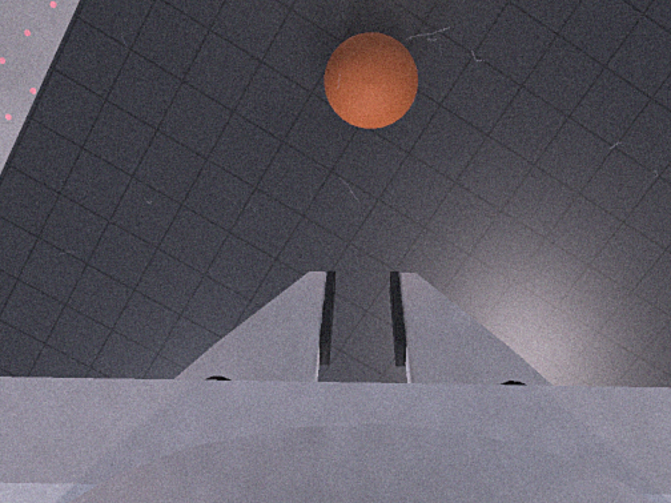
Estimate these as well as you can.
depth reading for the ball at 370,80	268 mm.
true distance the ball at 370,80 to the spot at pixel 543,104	90 mm.
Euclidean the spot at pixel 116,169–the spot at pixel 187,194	35 mm.
